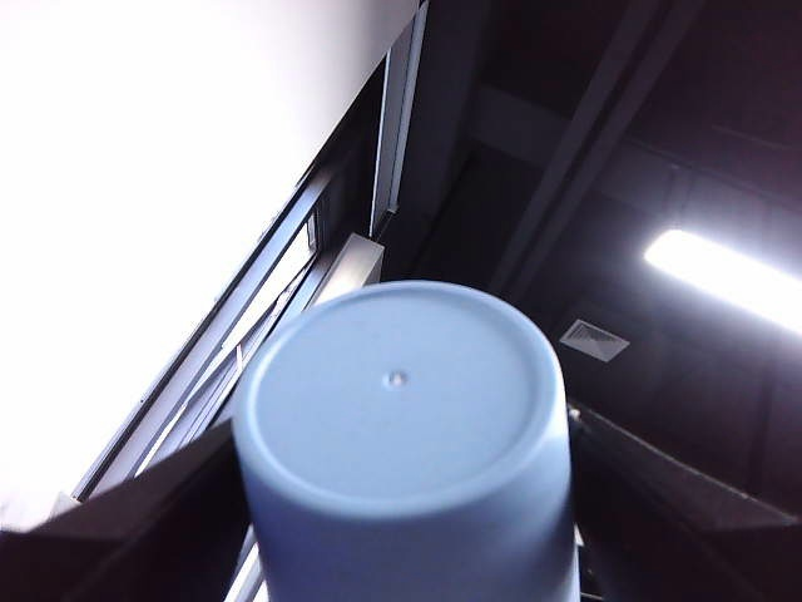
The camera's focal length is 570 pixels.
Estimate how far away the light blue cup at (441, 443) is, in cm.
9.4
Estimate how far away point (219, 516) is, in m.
0.10
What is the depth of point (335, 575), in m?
0.09
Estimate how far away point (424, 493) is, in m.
0.08
